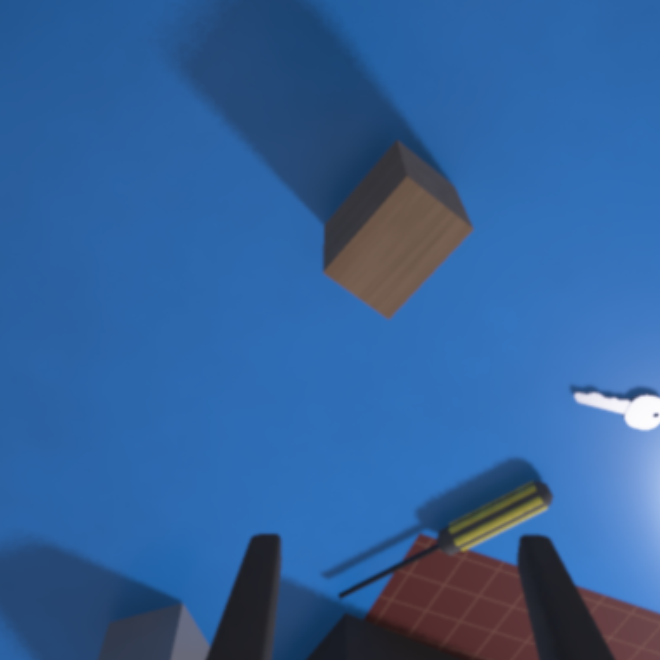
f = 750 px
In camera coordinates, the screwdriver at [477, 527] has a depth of 395 mm.
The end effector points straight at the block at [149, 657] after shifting 119 mm to the left and 236 mm down.
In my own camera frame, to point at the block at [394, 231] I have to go up.
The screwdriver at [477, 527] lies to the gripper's right.
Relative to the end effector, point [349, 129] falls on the left.
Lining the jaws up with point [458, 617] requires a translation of 51 mm to the right and 250 mm down.
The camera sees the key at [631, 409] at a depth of 376 mm.
